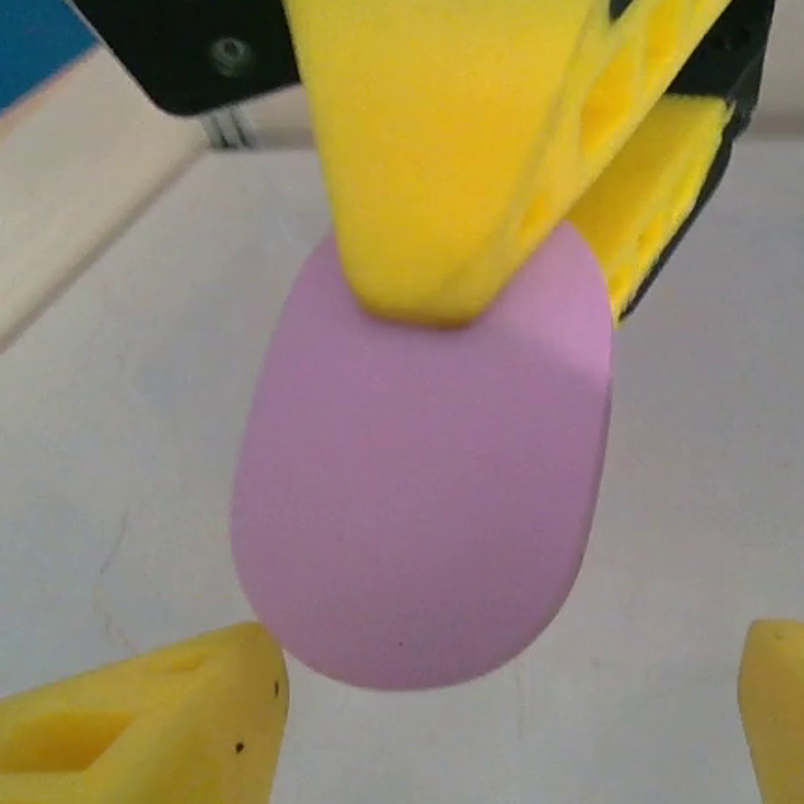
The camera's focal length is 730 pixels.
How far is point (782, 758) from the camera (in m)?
0.081
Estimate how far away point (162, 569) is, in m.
0.399
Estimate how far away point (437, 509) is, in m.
0.074
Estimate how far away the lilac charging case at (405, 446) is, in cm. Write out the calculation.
Physical size: about 3.8 cm
Opposite edges: (247, 424), (600, 474)
Size in pixels = sqrt((600 - 247)^2 + (474 - 424)^2) = 357 px
Depth = focal length * physical size / size in pixels = 730 * 3.8 / 357 = 7.8 cm
